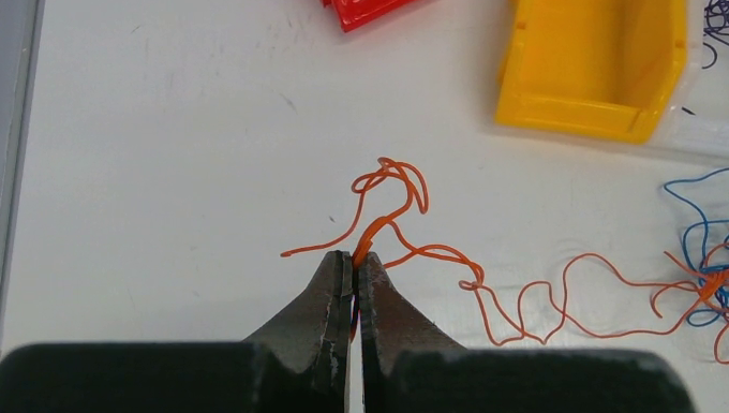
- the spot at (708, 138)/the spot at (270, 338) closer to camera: spot at (270, 338)
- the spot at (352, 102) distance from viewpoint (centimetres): 43
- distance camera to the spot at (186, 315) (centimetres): 39
